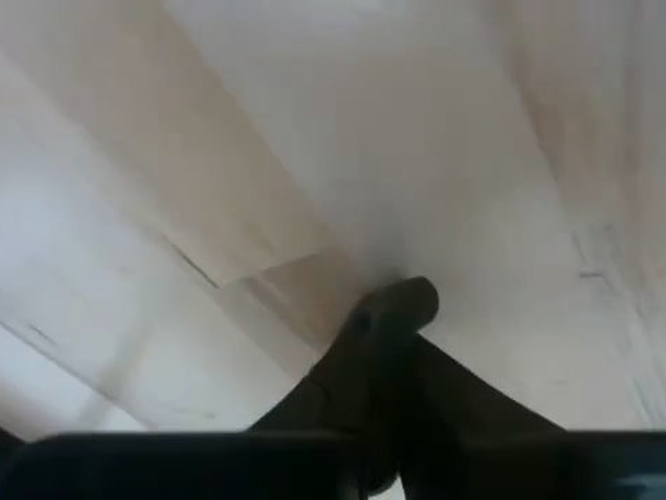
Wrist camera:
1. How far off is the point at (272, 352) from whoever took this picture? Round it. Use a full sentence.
Looking through the camera, the point at (272, 352) is about 14 cm away.
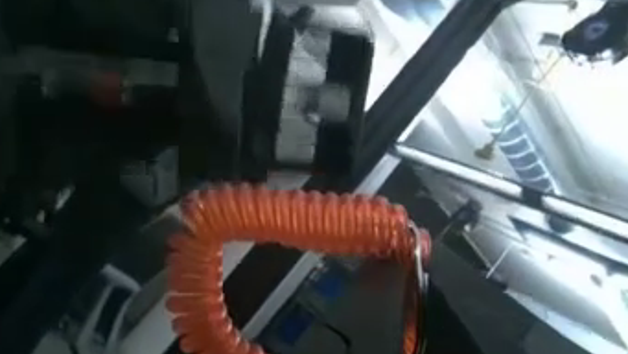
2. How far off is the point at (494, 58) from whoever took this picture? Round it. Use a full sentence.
Looking through the camera, the point at (494, 58) is about 324 cm away.
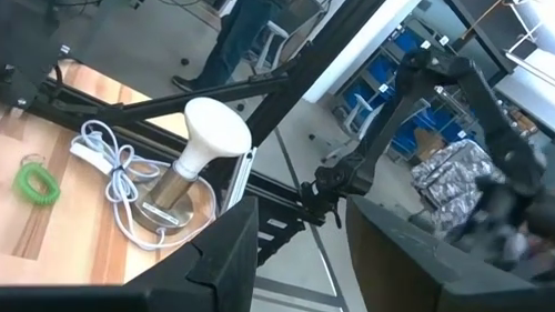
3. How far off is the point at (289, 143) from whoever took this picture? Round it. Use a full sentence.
Looking through the camera, the point at (289, 143) is about 351 cm away.
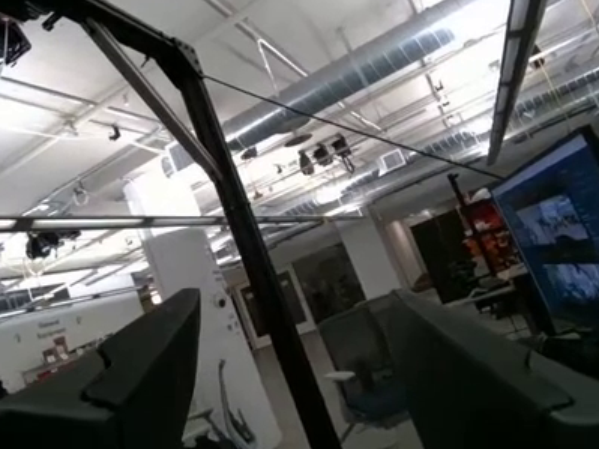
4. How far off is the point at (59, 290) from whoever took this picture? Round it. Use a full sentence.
Looking through the camera, the point at (59, 290) is about 502 cm away.
